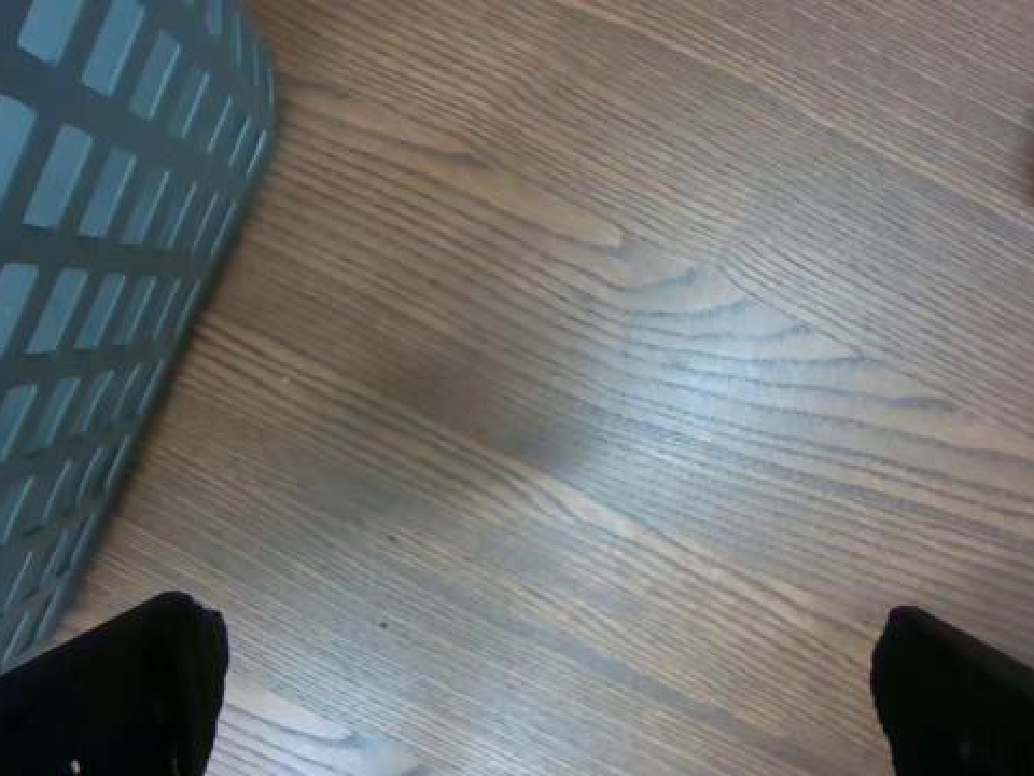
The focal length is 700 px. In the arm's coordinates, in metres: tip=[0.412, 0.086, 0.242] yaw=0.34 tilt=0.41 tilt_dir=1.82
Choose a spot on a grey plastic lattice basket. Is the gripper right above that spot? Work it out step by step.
Grey plastic lattice basket: pixel (61, 119)
Going straight down, the gripper lands at: (520, 433)
Gap right in the image ≈ -0.112 m
Gap up in the image ≈ 0.094 m
Image right, in the arm's axes = (cos(yaw), sin(yaw)) = (cos(0.34), sin(0.34)) = (0.943, 0.333)
Image up, in the arm's axes = (-sin(yaw), cos(yaw)) = (-0.333, 0.943)
Move = gap right × image right + gap up × image up = -0.112 × (0.943, 0.333) + 0.094 × (-0.333, 0.943) = (-0.137, 0.051) m
New position = tip + move = (0.412, 0.086) + (-0.137, 0.051) = (0.275, 0.137) m
Length of the move = √((-0.137)² + 0.051²) = 0.146 m
Lined up (within 0.02 m)? 0.146 ≥ 0.02, so no
